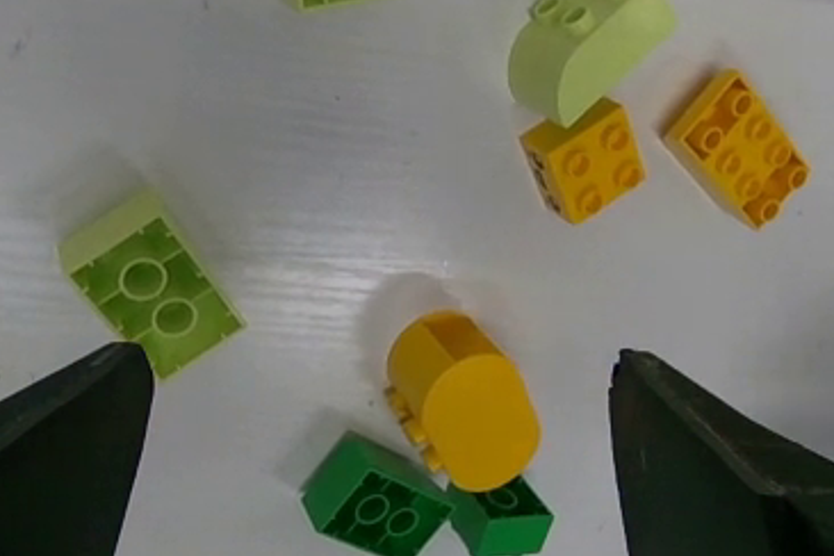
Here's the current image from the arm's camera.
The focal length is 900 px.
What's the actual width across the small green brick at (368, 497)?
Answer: 1.4 in
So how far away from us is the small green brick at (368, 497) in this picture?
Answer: 12.7 in
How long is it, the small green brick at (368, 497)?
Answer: 2.0 in
